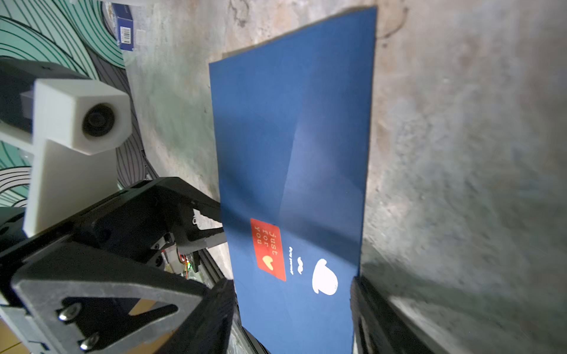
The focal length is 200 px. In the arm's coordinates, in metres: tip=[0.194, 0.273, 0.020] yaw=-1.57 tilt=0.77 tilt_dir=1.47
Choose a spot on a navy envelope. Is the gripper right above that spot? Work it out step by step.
Navy envelope: at (292, 90)
Spot straight below the gripper: (315, 263)
Error right in the picture ≈ -0.019 m
Error up in the picture ≈ 0.082 m
Picture right, in the arm's axes = (cos(yaw), sin(yaw)) = (cos(-1.57), sin(-1.57)) = (0.001, -1.000)
Picture up, in the arm's axes = (-sin(yaw), cos(yaw)) = (1.000, 0.001)
Move = error right × picture right + error up × picture up = -0.019 × (0.001, -1.000) + 0.082 × (1.000, 0.001) = (0.082, 0.019) m
Goal = tip + move = (0.194, 0.273) + (0.082, 0.019) = (0.276, 0.292) m
Distance to move = √(0.082² + 0.019²) = 0.084 m
Lined up (within 0.02 m)? 0.084 ≥ 0.02, so no
